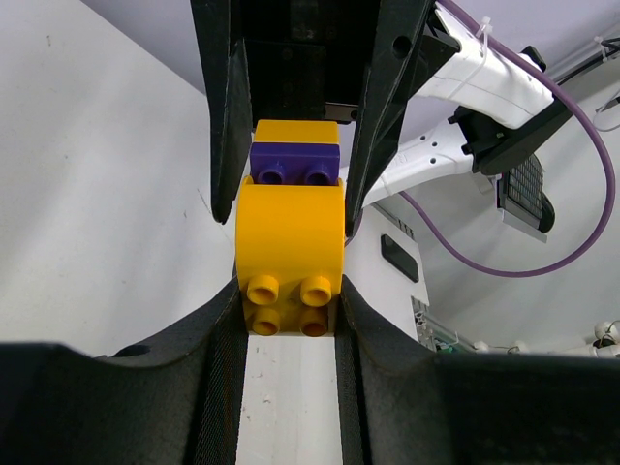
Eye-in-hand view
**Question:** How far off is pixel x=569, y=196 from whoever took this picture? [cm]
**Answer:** 107.0 cm

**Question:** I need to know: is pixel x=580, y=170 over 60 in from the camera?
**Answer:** No

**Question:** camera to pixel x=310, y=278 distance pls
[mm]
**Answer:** 112 mm

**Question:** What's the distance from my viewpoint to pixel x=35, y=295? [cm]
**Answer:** 35.4 cm

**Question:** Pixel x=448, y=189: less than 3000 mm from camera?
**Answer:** Yes

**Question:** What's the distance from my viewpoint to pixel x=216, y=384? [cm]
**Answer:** 9.0 cm

